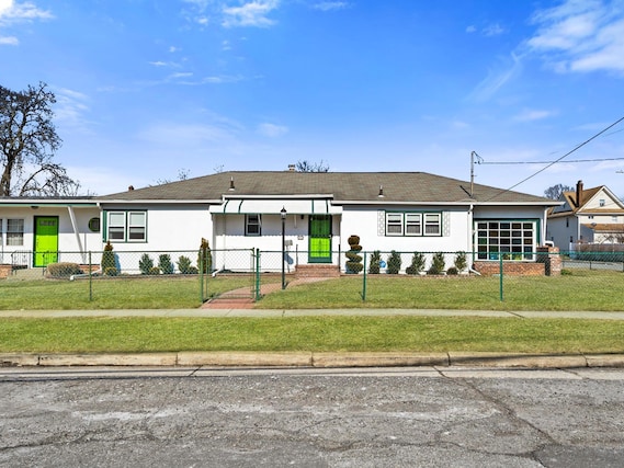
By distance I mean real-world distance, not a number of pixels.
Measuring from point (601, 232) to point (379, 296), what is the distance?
151 feet

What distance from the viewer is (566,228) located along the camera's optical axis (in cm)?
5340

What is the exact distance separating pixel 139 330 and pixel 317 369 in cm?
377

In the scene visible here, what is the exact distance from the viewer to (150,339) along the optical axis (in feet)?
25.2

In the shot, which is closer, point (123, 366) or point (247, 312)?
point (123, 366)

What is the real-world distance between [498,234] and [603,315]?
33.2 feet

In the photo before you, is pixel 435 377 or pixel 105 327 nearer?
pixel 435 377

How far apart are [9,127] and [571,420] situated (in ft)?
136

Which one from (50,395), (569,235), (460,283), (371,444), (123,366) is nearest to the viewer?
(371,444)

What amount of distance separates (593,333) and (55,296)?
12.6 metres

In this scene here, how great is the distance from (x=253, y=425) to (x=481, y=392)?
2.64 meters

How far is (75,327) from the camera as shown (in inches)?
337

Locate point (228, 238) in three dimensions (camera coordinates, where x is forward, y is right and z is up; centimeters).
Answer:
(1958, -359, -19)

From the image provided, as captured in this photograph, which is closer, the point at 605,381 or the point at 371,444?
the point at 371,444

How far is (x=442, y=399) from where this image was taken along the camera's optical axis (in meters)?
4.84

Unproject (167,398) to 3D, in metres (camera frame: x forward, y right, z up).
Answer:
(4.96, -1.58, -1.79)

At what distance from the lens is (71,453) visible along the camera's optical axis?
3.61 meters

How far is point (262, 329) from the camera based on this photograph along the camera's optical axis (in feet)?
27.0

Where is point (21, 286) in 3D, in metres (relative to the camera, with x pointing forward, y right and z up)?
(14.78, -9.35, -1.70)

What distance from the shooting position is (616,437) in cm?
374

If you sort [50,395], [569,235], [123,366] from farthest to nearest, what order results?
[569,235] → [123,366] → [50,395]

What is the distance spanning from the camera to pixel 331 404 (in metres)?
4.68

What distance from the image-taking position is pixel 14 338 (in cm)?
775
